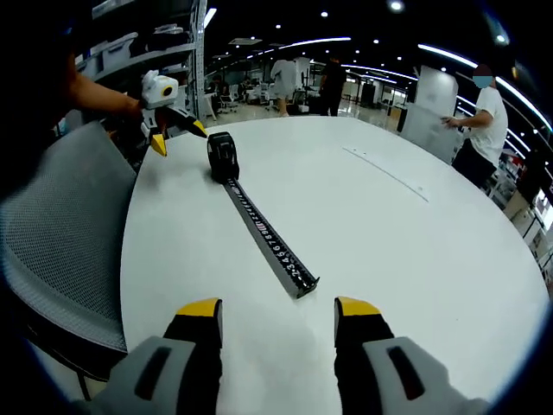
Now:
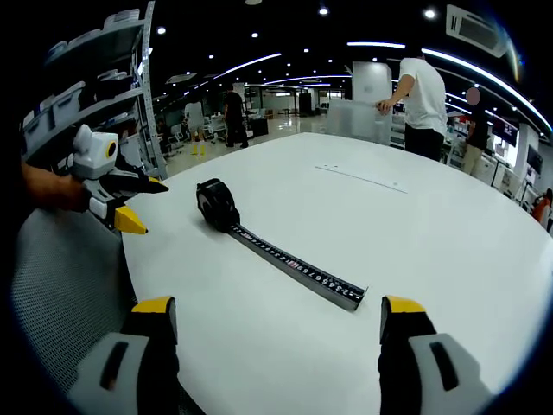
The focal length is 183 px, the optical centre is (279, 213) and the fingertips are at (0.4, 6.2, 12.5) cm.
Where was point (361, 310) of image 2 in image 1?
[306, 301]
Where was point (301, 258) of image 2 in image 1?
[271, 223]
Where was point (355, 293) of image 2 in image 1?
[304, 279]
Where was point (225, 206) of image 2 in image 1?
[225, 158]
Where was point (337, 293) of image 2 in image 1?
[285, 271]
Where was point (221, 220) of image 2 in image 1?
[219, 170]
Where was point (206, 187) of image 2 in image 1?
[213, 137]
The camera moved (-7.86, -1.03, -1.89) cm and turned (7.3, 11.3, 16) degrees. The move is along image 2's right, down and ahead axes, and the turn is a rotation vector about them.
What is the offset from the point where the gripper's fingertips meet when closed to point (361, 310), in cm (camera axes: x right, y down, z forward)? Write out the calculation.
Match in image 1: (306, 301)
Lens distortion: too large to triangulate
Depth ≈ 18.4 cm
Right of the camera ≈ 10.0 cm
Down from the camera ≈ 11.8 cm
Offset = (right, down, depth) - fingertips = (10.0, 11.8, 18.4) - (0.4, 6.2, 12.5) = (9.6, 5.6, 5.9) cm
Would closing now pinch that exact spot? no
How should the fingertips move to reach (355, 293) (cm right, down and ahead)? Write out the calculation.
Match in image 1: (304, 279)
Lens distortion: too large to triangulate
Depth ≈ 19.0 cm
Right of the camera ≈ 9.1 cm
Down from the camera ≈ 9.5 cm
Offset = (right, down, depth) - fingertips = (9.1, 9.5, 19.0) - (0.4, 6.2, 12.5) = (8.7, 3.3, 6.5) cm
Would closing now pinch that exact spot? no
